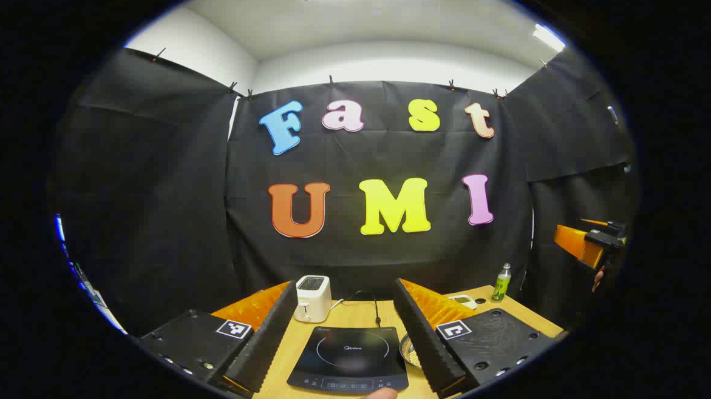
Which is closer to the camera if you compare the wooden table seen at <359, 313> and the white toaster seen at <313, 298>?
=> the white toaster
From where the camera stands, is point <293, 176> or the green bottle seen at <502, 282> closer?
=> the green bottle seen at <502, 282>
Is point <486, 192> less than 400 millimeters away from where the picture was taken? Reply YES or NO.
=> NO
Give me the depth of point <209, 185>. Measure in mm.
=> 792 millimeters
What is the depth value of point <252, 76> in mm?
=> 1604 millimeters
From the viewpoint of this shot, is point <250, 65> under 4000 millimeters away? Reply YES or NO.
=> YES
From the wooden table seen at <359, 313>, how far is the green bottle seen at <502, 282> in mm?
=> 609 millimeters
